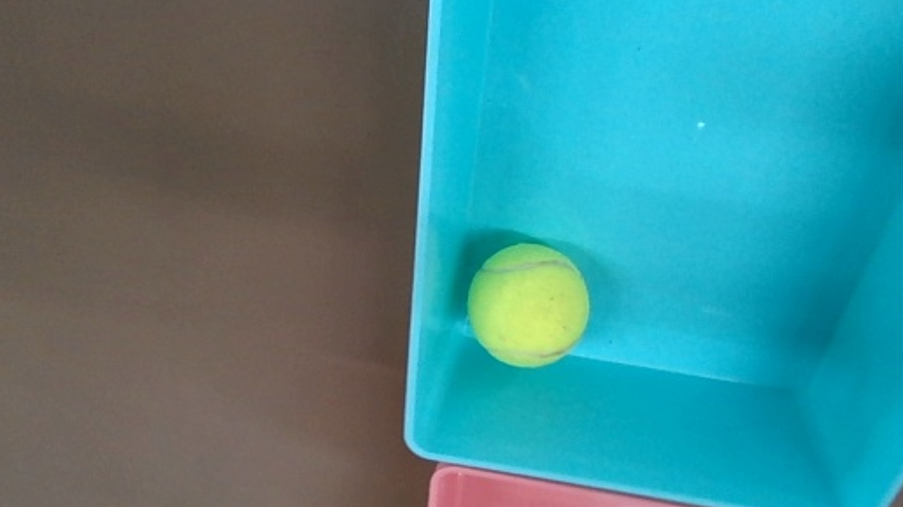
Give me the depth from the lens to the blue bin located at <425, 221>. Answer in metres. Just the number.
0.281
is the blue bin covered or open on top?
open on top
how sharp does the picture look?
a bit soft and grainy
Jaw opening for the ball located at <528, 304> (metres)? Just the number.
0.064
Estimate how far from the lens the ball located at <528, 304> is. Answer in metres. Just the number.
0.343
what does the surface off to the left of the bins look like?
plain and brown
